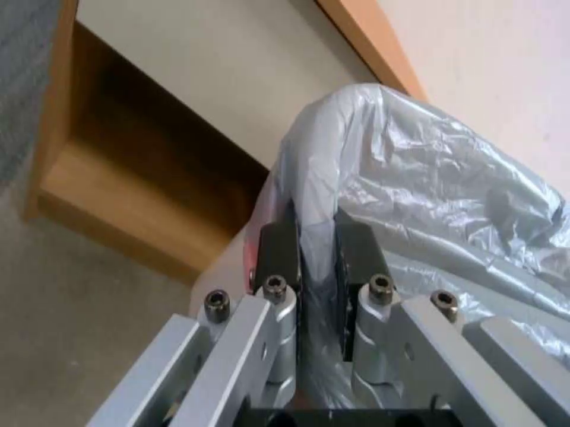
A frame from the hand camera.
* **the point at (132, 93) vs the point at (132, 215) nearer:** The point at (132, 215)
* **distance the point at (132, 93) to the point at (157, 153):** 10.6 centimetres
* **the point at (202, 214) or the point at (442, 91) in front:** The point at (202, 214)
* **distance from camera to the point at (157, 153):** 53.1 centimetres
